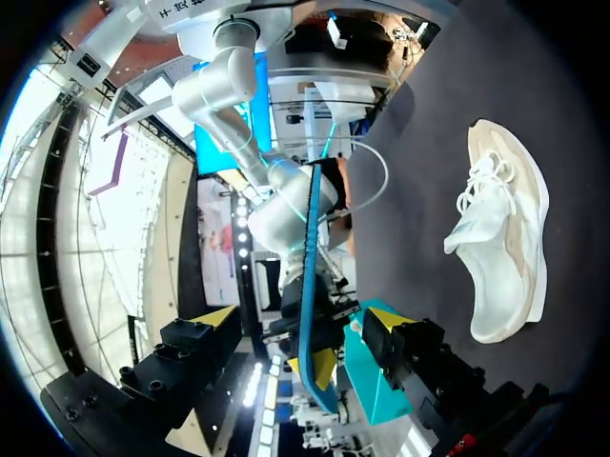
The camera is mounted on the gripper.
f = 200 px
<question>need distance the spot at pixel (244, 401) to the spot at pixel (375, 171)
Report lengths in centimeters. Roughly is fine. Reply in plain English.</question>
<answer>The Euclidean distance from the spot at pixel (244, 401) to the spot at pixel (375, 171) measures 737 cm.</answer>
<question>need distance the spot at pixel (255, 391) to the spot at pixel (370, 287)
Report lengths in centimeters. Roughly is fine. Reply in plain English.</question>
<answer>The Euclidean distance from the spot at pixel (255, 391) to the spot at pixel (370, 287) measures 666 cm.</answer>
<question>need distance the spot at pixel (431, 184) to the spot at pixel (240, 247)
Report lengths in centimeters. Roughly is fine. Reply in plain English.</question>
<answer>The Euclidean distance from the spot at pixel (431, 184) to the spot at pixel (240, 247) measures 592 cm.</answer>
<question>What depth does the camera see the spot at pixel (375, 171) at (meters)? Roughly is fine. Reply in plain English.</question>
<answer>The depth of the spot at pixel (375, 171) is 0.67 m.</answer>
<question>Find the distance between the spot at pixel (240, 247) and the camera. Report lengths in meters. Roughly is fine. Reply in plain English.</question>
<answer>The distance between the lens and the spot at pixel (240, 247) is 5.86 m.</answer>
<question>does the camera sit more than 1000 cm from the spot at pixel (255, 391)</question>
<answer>no</answer>
